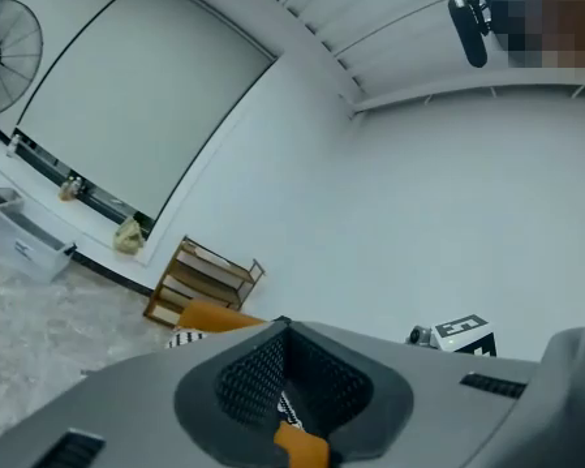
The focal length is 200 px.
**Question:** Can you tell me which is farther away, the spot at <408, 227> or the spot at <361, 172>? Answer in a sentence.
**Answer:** The spot at <361, 172> is farther.

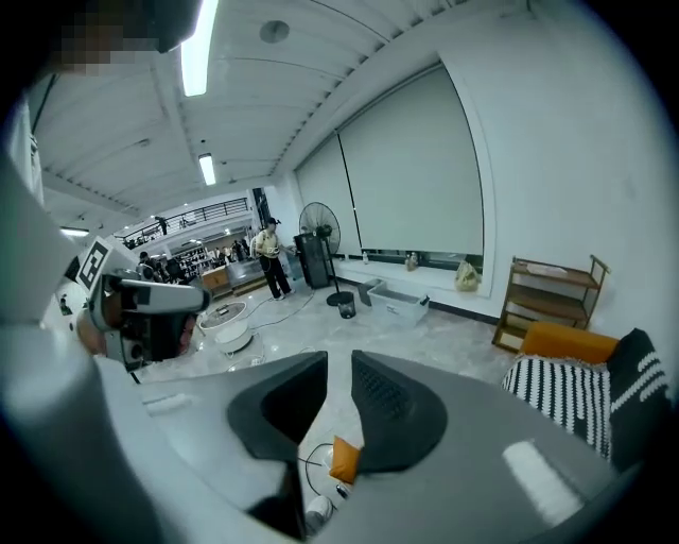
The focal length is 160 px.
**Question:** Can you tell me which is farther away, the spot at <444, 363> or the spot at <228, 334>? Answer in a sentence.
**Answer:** The spot at <228, 334> is farther.

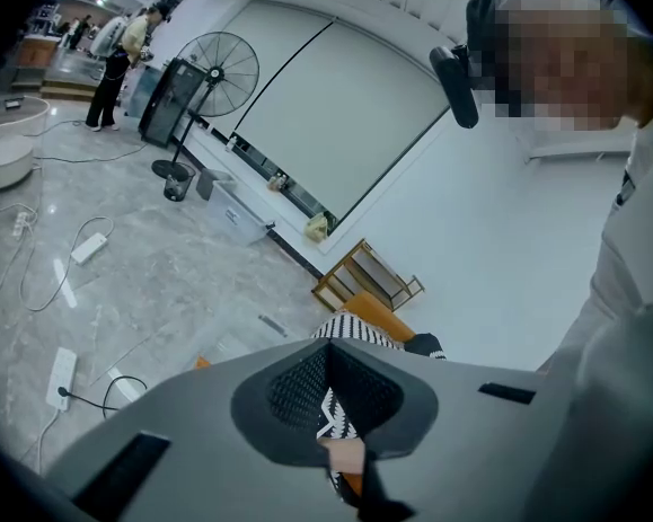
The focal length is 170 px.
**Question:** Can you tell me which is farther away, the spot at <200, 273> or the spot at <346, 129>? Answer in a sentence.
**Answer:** The spot at <346, 129> is farther.

